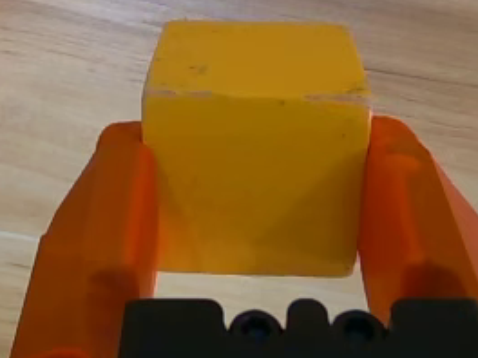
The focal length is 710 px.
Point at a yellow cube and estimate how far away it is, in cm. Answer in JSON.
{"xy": [256, 109], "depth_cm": 12.6}
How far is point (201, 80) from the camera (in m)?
0.129
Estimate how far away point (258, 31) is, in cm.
15.0
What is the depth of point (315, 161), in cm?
13.0
